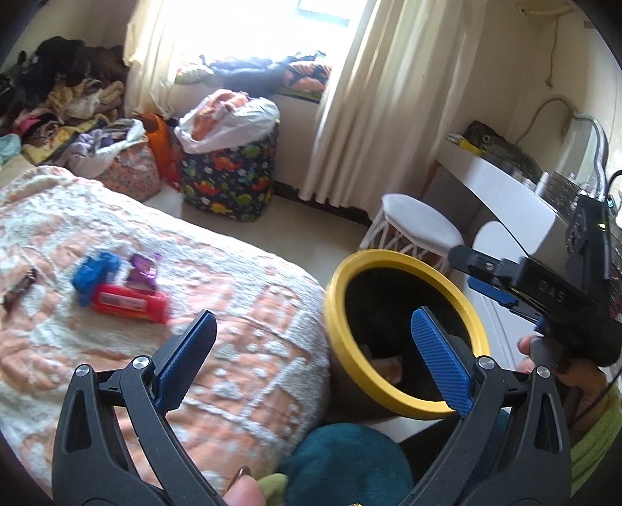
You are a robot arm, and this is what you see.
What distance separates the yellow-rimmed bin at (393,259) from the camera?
377 mm
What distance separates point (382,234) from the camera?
824 mm
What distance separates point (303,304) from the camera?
297 mm
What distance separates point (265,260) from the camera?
331 mm
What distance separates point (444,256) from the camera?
701 mm
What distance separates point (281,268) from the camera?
333 mm
